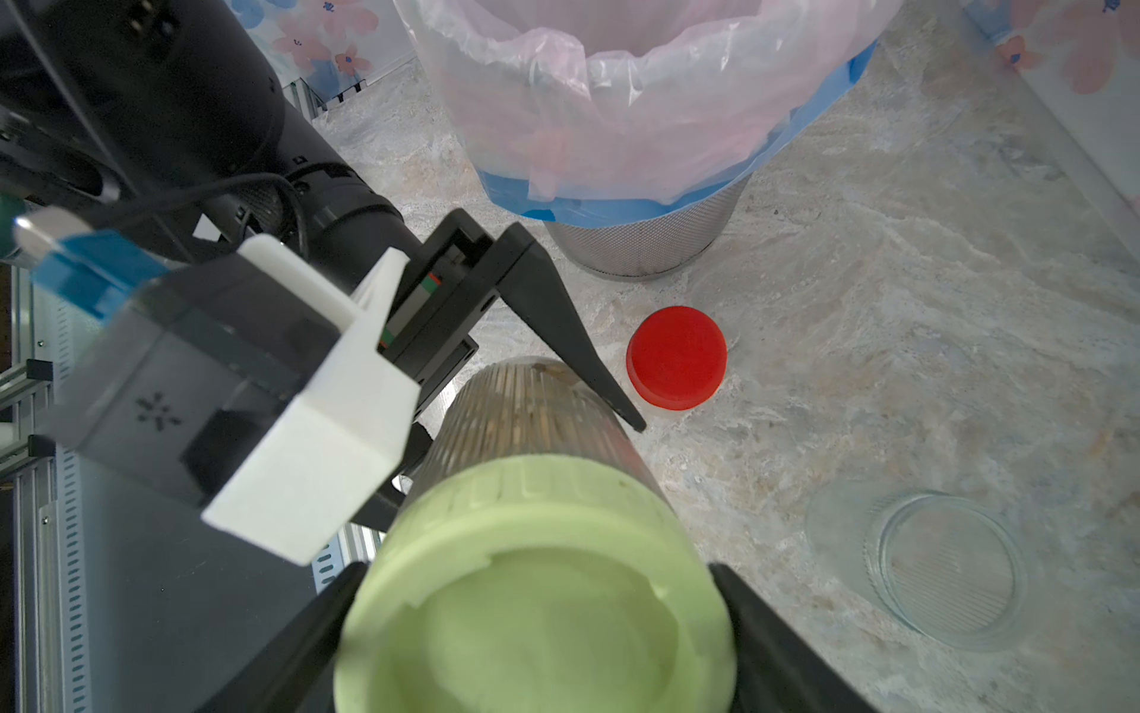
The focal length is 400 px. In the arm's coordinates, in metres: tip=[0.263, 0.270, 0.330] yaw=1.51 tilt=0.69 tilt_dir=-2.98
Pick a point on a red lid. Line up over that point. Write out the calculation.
Red lid: at (678, 355)
Spot straight below the gripper: (605, 480)
Error right in the picture ≈ 0.060 m
Error up in the picture ≈ 0.092 m
Picture right, in the arm's axes = (cos(yaw), sin(yaw)) = (cos(1.51), sin(1.51)) = (0.061, 0.998)
Picture up, in the arm's axes = (-sin(yaw), cos(yaw)) = (-0.998, 0.061)
Move = error right · picture right + error up · picture up = 0.060 · (0.061, 0.998) + 0.092 · (-0.998, 0.061) = (-0.088, 0.065) m
Target = tip + move = (0.263, 0.270) + (-0.088, 0.065) = (0.175, 0.335) m
Distance to move = √((-0.088)² + 0.065²) = 0.109 m
Lined up already (within 0.02 m)? 0.109 ≥ 0.02, so no
